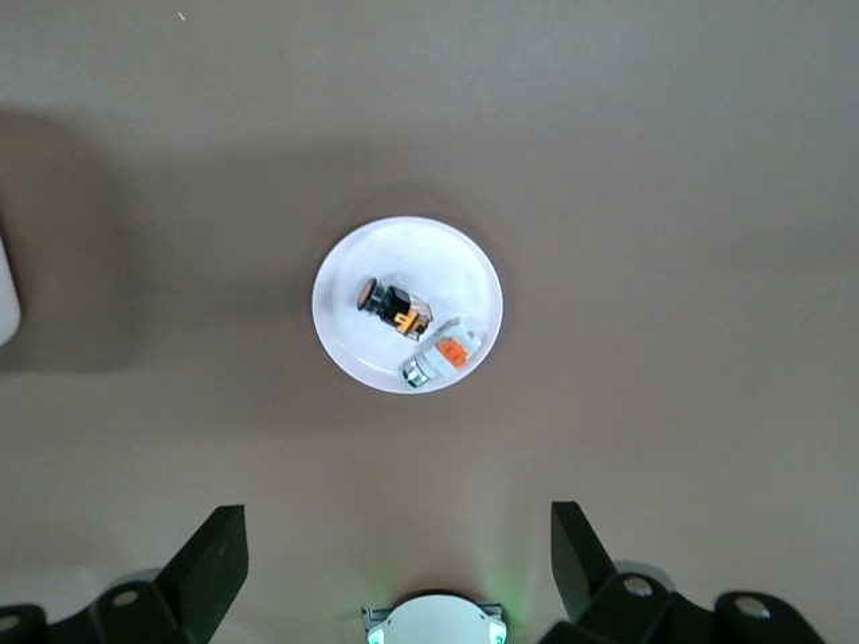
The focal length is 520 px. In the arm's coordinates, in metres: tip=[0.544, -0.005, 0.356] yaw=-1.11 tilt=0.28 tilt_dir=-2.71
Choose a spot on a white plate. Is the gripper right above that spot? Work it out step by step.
White plate: at (422, 255)
Where the gripper would land: (419, 243)
Error right in the image ~ 0.002 m
Error up in the image ~ -0.012 m
Image right, in the arm's axes = (cos(yaw), sin(yaw)) = (cos(-1.11), sin(-1.11)) = (0.445, -0.896)
Image up, in the arm's axes = (-sin(yaw), cos(yaw)) = (0.896, 0.445)
Move = error right * image right + error up * image up = 0.002 * (0.445, -0.896) + (-0.012) * (0.896, 0.445) = (-0.010, -0.007) m
Target = tip + move = (0.544, -0.005) + (-0.010, -0.007) = (0.534, -0.012) m
Length of the move = sqrt((-0.010)**2 + (-0.007)**2) = 0.012 m
Lined up (within 0.02 m)? 0.012 < 0.02, so yes
